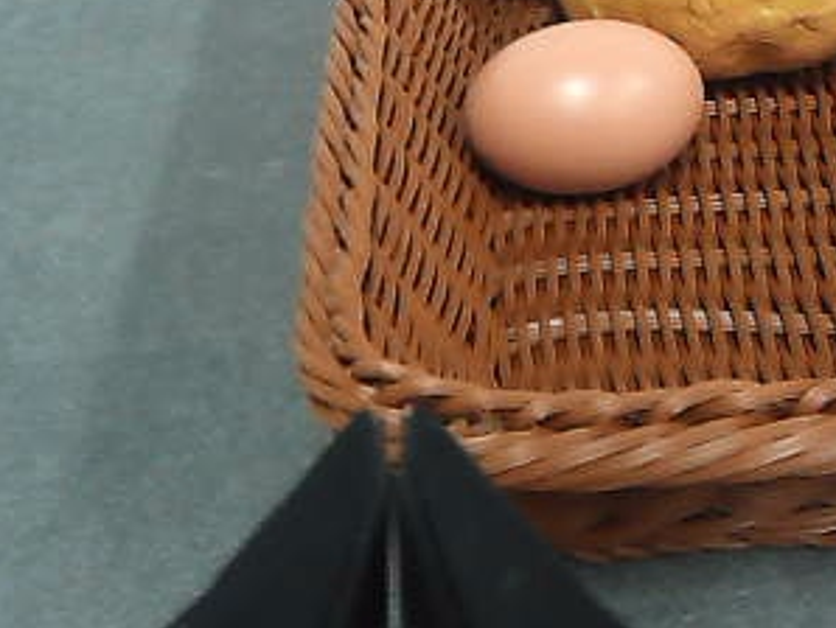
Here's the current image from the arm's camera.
> Splitting the image down the middle, would the right piece hold more or less of the pale egg at pixel (582, 105) than the left piece?
more
> If you kept only the pixel columns with index above width / 2, would the pale egg at pixel (582, 105) still be visible?
yes
